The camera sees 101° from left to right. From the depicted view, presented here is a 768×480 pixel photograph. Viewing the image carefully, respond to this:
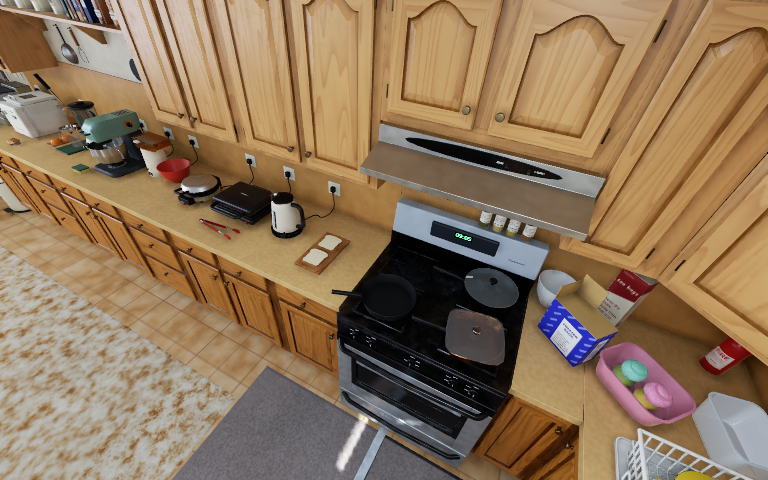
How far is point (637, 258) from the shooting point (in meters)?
1.040

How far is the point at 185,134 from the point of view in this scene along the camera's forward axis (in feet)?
7.552

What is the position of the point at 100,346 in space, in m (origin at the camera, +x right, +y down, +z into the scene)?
(-1.959, 0.736, 2.212)

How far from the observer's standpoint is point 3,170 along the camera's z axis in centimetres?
267.7

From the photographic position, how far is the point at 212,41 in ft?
4.376

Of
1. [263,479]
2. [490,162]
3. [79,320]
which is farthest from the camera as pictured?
[79,320]

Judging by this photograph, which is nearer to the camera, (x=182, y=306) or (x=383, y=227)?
(x=383, y=227)

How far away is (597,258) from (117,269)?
11.363ft

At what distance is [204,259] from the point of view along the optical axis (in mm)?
1897

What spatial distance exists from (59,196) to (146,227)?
1.122m

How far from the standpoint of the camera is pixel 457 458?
64.19 inches

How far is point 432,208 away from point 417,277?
363 mm

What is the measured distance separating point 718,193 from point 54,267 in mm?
4180

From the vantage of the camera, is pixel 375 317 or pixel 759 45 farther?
pixel 375 317

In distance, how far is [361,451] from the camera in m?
1.824

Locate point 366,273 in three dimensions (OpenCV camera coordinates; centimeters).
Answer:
(-9.0, 17.3, 165.4)

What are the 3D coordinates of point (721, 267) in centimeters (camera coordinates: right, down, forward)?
(93.6, 7.6, 88.8)

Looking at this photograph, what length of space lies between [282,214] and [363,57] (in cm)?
93.8

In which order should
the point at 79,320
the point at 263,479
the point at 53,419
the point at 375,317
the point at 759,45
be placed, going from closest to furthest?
1. the point at 759,45
2. the point at 375,317
3. the point at 263,479
4. the point at 53,419
5. the point at 79,320

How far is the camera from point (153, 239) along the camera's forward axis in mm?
2084

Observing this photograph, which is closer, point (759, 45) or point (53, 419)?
point (759, 45)

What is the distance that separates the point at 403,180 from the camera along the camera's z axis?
110.1 centimetres

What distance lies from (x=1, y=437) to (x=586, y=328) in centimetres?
303.5
